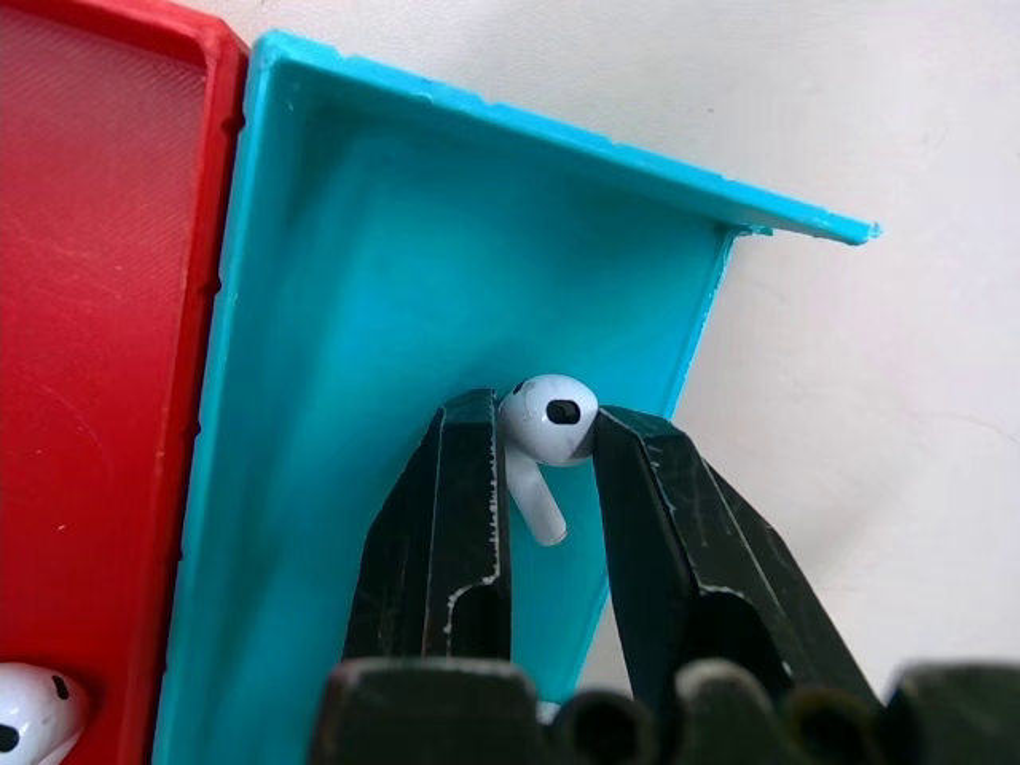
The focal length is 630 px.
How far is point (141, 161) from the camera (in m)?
0.087
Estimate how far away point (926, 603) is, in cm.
15.8
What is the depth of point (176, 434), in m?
0.082
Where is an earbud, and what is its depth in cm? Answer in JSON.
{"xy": [547, 418], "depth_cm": 9.6}
